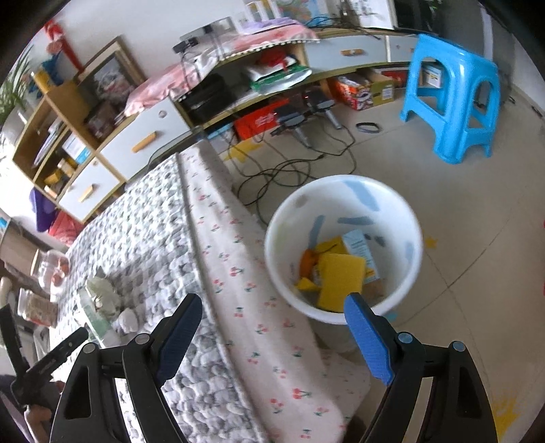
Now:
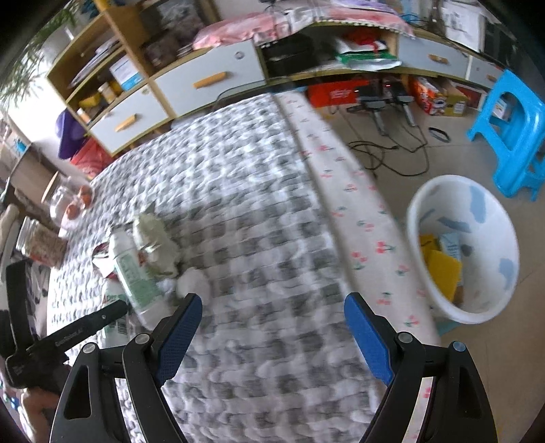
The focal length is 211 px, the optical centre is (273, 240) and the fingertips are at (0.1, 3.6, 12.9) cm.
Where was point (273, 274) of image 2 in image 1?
[166, 305]
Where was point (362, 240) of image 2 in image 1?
[221, 269]
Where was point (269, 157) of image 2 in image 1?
[166, 218]
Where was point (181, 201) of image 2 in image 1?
[120, 262]
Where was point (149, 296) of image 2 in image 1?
[104, 330]
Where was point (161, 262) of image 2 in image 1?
[106, 307]
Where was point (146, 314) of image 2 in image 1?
[104, 342]
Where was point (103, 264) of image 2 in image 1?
[80, 317]
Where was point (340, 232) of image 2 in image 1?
[205, 266]
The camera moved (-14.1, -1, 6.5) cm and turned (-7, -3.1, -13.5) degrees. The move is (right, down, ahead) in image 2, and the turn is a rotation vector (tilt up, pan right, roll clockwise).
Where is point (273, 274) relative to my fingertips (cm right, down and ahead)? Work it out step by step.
In image 1: (166, 305)
Lens distortion: too large to triangulate
Depth ~ 19.4 cm
Right of the camera = (x - centre x) * depth / focal length = (273 - 273) * 19.4 / 211 = 0.0 cm
Down from the camera = (y - centre y) * depth / focal length = (274 - 240) * 19.4 / 211 = 3.1 cm
Offset = (right, down, depth) - fingertips = (0.0, 3.1, 19.4) - (0.1, 3.6, 12.9) = (-0.1, -0.5, 6.5) cm
Between the fingers? no
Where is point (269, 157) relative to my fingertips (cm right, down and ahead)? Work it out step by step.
In image 1: (166, 218)
Lens distortion: too large to triangulate
Depth ~ 25.9 cm
Right of the camera ~ -0.6 cm
Down from the camera ~ -10.7 cm
Offset = (right, down, depth) - fingertips = (-0.6, -10.7, 25.9) - (0.1, 3.6, 12.9) = (-0.7, -14.3, 13.0) cm
Between the fingers? no
